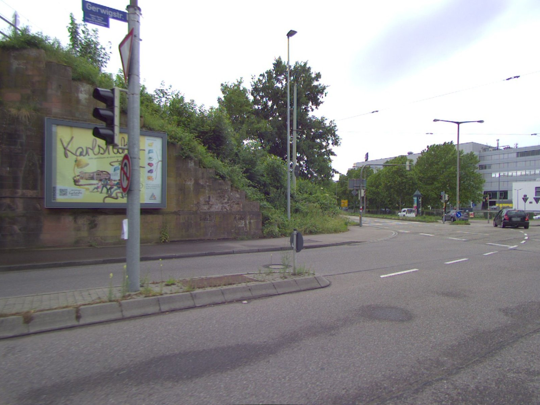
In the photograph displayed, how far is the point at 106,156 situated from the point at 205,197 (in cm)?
409

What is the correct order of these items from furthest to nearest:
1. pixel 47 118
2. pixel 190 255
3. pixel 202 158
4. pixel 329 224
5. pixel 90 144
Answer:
pixel 329 224
pixel 202 158
pixel 90 144
pixel 47 118
pixel 190 255

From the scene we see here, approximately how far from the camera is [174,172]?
1340 centimetres

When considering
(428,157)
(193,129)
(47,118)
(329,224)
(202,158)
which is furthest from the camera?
(428,157)

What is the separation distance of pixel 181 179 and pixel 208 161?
5.46 feet

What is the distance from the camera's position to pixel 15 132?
1054 cm

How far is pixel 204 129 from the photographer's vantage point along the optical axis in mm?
17110

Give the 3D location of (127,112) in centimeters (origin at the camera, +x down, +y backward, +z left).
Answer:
(-129, -501, 215)

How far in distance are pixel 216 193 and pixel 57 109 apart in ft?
20.9

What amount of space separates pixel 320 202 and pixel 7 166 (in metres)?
17.2

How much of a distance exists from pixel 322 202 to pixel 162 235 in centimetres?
1272

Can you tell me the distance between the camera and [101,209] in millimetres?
11894

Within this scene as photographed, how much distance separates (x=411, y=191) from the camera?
7110 centimetres

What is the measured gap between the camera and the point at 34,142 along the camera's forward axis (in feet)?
35.5

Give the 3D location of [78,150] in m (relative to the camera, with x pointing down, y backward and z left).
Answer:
(-1.71, -11.29, 6.49)

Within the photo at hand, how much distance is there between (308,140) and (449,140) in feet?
149

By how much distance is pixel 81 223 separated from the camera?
1147 cm

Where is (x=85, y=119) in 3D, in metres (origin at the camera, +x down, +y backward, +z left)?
(-2.70, -11.32, 6.26)

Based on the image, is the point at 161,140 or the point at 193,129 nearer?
the point at 161,140

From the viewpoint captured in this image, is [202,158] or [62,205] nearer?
[62,205]

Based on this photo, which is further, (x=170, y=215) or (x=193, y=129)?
(x=193, y=129)

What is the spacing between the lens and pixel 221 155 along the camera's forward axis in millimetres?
17763

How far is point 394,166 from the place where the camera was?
7121cm
